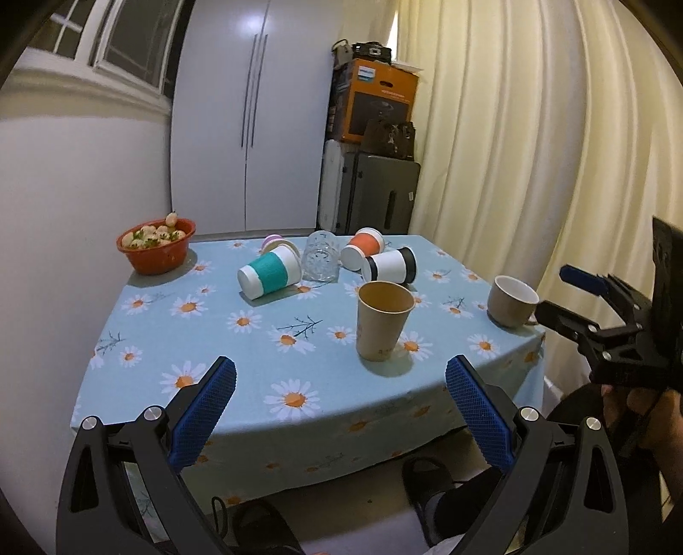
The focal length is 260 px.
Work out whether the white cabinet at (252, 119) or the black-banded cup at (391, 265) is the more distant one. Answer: the white cabinet
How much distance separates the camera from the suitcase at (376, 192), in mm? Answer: 1351 millimetres
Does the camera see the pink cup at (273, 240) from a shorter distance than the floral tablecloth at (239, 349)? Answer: nope
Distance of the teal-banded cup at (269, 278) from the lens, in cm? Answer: 40.7 centimetres
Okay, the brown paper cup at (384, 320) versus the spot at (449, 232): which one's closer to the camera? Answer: the brown paper cup at (384, 320)
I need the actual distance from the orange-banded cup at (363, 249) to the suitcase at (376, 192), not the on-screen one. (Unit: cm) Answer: 93.4 centimetres
